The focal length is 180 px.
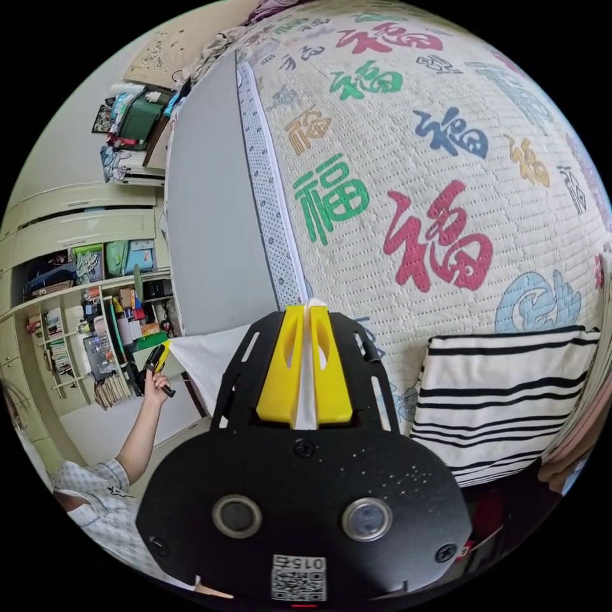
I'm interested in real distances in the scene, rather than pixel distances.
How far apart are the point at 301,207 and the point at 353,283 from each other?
0.391 ft

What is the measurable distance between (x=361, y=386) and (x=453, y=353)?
125 millimetres

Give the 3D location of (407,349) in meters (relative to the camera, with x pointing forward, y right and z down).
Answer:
(0.176, 0.113, 0.042)

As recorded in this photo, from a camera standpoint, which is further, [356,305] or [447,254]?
[356,305]

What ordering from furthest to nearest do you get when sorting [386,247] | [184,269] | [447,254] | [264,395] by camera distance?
[184,269] > [386,247] > [447,254] > [264,395]

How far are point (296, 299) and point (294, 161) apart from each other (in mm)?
193

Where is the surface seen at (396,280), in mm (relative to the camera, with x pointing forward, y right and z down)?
(169, 94, -31)

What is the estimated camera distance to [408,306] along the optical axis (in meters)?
0.167

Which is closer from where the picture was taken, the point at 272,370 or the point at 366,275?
the point at 272,370

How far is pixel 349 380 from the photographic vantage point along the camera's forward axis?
70 millimetres

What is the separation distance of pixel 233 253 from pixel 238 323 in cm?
12.1

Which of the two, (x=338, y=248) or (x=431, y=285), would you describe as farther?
(x=338, y=248)

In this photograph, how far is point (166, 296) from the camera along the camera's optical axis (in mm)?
1588

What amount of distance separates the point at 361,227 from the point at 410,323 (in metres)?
0.114

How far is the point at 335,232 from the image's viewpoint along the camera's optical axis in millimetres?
193

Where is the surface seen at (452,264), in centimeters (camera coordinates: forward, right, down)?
(13.3, 14.1, -4.5)

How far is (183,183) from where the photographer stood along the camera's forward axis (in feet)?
1.196

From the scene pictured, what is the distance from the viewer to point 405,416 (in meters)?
0.189

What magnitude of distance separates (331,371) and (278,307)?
0.187 m

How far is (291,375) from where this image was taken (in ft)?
0.240

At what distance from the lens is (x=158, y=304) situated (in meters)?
1.850

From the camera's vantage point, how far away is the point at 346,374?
7.2 centimetres

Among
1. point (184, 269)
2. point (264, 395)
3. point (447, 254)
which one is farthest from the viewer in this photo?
point (184, 269)
